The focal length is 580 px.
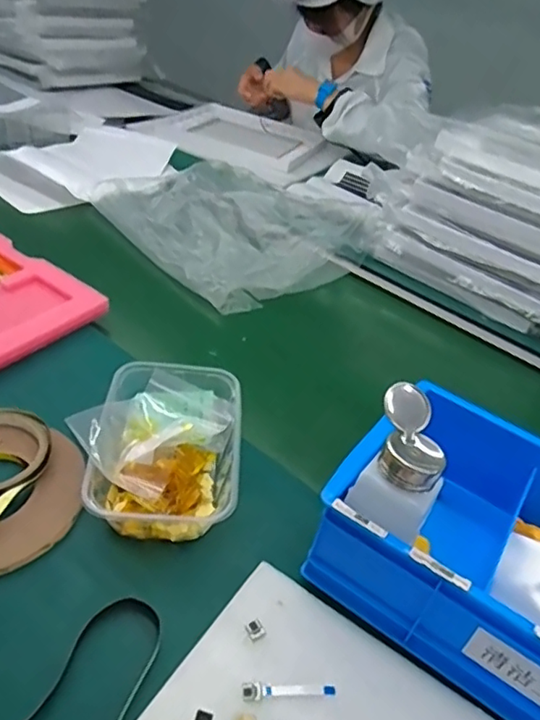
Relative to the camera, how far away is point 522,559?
430mm

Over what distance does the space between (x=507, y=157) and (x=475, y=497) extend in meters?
0.484

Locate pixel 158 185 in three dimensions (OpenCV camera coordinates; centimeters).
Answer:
(-18.3, -28.8, 95.5)

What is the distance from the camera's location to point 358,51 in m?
1.263

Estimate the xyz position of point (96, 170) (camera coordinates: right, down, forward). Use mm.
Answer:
(-342, -374, 1143)

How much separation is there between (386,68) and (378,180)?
20.09 inches

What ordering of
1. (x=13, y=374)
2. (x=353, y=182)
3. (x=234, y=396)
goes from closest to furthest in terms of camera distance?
(x=234, y=396) < (x=13, y=374) < (x=353, y=182)

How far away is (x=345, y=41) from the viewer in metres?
1.170

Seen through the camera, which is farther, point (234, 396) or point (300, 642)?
point (234, 396)

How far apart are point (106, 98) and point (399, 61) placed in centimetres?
65.4

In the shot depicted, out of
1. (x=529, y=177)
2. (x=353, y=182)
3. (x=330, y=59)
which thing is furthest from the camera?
(x=330, y=59)

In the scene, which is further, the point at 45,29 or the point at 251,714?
the point at 45,29

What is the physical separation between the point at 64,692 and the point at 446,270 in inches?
25.92

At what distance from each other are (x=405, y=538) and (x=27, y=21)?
124.6cm

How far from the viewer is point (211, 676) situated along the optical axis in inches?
14.51

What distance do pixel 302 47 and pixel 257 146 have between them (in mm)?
279

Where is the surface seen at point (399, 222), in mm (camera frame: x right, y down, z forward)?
(187, -197, 832)

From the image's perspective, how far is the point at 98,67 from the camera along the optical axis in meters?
1.279

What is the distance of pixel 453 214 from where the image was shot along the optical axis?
81.9cm

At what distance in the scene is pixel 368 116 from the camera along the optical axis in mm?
1125

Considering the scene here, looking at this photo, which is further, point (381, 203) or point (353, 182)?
point (353, 182)

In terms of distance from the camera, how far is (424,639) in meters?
0.391

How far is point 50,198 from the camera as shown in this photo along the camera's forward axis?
34.83 inches
